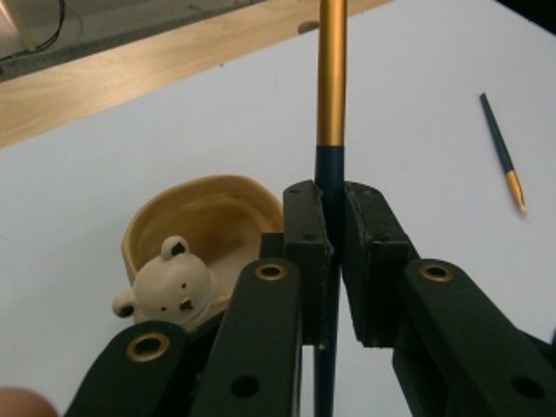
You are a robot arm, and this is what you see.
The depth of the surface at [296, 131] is 0.32 m.
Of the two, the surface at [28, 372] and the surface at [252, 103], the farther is the surface at [252, 103].
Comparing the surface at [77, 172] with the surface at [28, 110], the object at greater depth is the surface at [28, 110].
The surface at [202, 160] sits 0.30 m from the camera.
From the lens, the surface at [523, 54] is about 0.43 m away.
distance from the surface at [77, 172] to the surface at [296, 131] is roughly 0.17 m
